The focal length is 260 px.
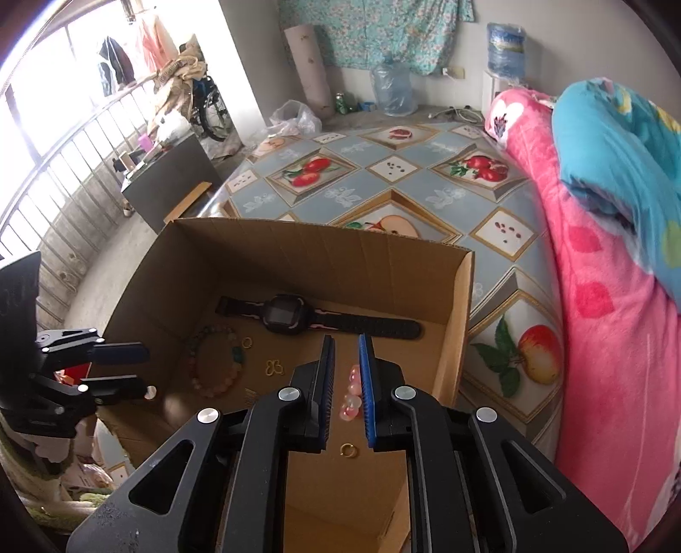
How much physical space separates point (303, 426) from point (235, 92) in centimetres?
194.8

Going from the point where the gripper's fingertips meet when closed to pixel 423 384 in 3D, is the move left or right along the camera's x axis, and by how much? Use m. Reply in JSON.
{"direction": "right", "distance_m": 0.065}

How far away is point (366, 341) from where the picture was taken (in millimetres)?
111

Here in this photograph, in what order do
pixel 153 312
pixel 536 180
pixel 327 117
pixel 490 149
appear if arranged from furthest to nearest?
pixel 327 117, pixel 490 149, pixel 536 180, pixel 153 312

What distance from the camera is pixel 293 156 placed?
0.483 metres

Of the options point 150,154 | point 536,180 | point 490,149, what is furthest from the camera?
point 150,154

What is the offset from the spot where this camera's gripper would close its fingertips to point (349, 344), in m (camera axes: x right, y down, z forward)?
(0.000, 0.026, 0.117)

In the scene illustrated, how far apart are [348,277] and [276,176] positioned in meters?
0.325

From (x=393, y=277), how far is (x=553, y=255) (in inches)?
9.18

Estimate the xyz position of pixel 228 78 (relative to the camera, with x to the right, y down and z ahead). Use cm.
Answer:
(-79.4, -133.3, 120.9)

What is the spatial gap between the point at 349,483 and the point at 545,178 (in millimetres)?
470

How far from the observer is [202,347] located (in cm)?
27.3

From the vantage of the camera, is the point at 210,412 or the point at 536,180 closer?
the point at 210,412

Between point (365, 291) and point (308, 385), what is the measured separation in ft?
0.510

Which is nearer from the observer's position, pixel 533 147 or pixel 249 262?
pixel 249 262

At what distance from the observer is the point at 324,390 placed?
0.081 metres

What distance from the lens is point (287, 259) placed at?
9.28 inches

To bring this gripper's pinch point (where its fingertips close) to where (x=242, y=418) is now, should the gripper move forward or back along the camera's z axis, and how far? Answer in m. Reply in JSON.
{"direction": "back", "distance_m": 0.057}

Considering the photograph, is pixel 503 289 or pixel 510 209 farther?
pixel 510 209

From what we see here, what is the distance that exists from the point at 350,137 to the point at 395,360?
0.460 metres

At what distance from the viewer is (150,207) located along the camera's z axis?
117.6 cm

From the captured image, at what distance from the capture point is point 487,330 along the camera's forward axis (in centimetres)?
21.8

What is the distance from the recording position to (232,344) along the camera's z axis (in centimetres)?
26.9

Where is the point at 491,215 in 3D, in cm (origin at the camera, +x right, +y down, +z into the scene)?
(18.3, -8.3, 29.1)

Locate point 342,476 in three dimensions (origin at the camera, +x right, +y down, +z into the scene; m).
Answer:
(-0.005, 0.168, 0.178)

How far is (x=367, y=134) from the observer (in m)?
0.490

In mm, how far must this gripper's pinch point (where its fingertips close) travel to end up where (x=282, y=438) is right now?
71
